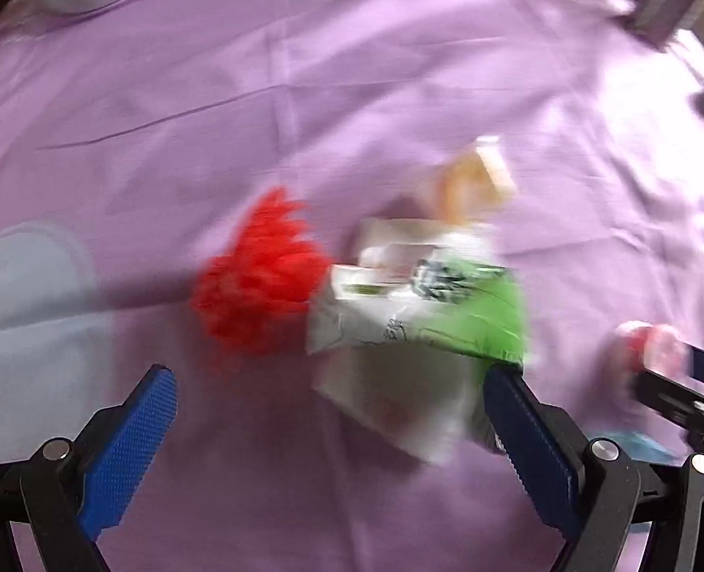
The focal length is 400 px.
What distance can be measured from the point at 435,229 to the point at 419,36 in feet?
0.526

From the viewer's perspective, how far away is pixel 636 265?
8.42 inches

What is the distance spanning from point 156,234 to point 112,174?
0.178 feet

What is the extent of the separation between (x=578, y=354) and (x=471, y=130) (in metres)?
0.149

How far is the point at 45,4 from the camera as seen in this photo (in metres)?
0.228

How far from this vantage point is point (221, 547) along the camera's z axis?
0.150 m

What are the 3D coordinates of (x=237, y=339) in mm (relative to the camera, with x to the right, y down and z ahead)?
(-50, 24, 168)

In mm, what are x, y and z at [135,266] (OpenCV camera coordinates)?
(-111, -9, 181)

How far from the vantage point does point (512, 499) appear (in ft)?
0.555

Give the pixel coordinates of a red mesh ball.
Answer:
[259,290]

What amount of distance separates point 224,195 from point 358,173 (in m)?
0.073

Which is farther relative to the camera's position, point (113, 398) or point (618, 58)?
point (618, 58)

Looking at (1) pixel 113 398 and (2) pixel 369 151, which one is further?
(2) pixel 369 151

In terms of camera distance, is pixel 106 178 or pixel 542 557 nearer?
pixel 542 557

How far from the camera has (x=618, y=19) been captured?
311 millimetres

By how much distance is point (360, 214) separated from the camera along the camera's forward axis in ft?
0.662

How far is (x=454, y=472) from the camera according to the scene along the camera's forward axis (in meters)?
0.171

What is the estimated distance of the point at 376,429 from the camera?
17.0cm
